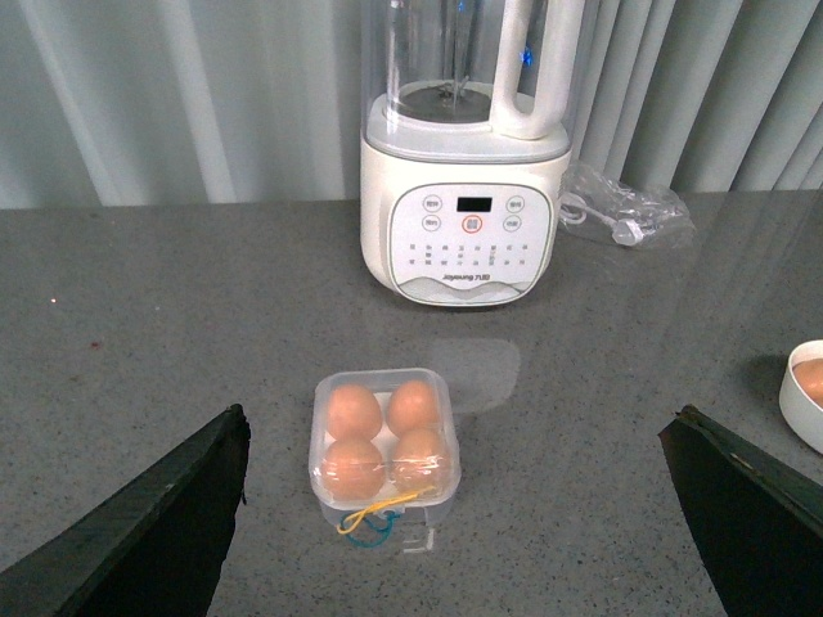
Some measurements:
**how far do the fingers have to go forward to get to the white bowl at [801, 411]
A rough figure will do. Tell me briefly.**
Still 24 centimeters.

**Give the lateral move that would center the gripper on the brown egg at [355, 417]. A rough figure will do. Tell me briefly.**
5 centimeters to the left, more or less.

**left shift needed to align gripper with the white kitchen appliance?**
no

**Before grasping the white bowl at [801, 411], should you move the gripper right?**
yes

**how far is the white kitchen appliance in front of gripper along the direction its pointing
A rough figure will do. Tell me briefly.**
Looks like 40 centimeters.

**Tell me how much farther the gripper must advance to line up with the brown egg at [355, 417]. A rough figure will do. Tell me briefly.**
It's 20 centimeters.

